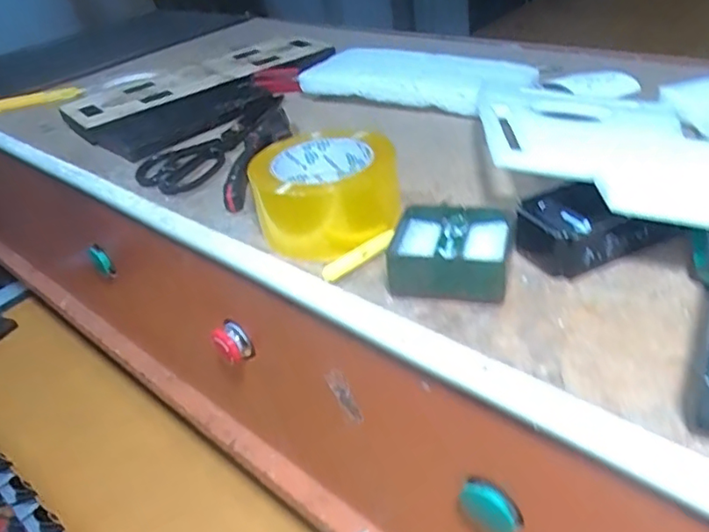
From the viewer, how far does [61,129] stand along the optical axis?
751mm

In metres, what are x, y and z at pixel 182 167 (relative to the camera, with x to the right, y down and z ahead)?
(-0.173, -0.099, 0.600)

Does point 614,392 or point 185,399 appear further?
point 185,399

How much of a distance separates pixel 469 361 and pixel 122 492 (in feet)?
1.897

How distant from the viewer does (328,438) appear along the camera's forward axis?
0.600 meters

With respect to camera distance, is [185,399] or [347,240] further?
[185,399]

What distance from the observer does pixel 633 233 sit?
1.290 ft

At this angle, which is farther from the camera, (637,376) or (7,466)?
(7,466)

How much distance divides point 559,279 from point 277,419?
0.355 meters

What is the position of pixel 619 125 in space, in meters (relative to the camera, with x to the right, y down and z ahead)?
(0.217, -0.115, 0.488)

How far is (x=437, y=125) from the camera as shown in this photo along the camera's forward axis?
2.134 feet

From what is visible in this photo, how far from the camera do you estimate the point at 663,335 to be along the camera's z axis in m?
0.338

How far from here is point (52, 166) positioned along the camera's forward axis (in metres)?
0.658

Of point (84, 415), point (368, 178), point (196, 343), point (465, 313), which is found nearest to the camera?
point (465, 313)

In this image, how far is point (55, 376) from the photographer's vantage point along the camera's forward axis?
909mm

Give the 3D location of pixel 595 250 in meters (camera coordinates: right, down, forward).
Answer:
(0.153, -0.010, 0.378)

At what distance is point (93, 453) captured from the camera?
2.607ft

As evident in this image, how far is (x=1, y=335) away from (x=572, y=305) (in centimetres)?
96.1

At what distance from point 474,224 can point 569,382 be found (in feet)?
0.443

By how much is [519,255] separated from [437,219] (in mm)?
62

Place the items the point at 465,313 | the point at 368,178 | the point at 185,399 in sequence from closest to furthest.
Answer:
the point at 465,313 < the point at 368,178 < the point at 185,399

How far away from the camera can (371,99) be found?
0.701m

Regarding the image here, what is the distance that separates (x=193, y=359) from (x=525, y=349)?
0.380 metres
